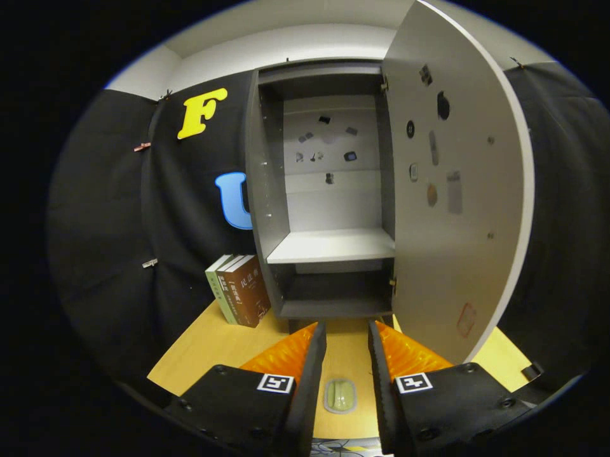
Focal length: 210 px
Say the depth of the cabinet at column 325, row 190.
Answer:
74.5 centimetres.
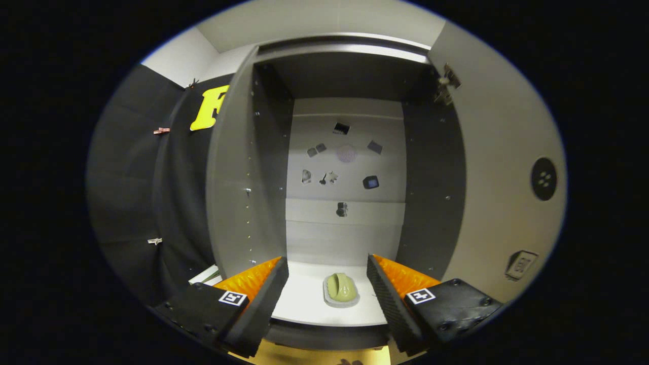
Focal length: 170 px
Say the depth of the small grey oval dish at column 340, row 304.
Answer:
26.9 centimetres.
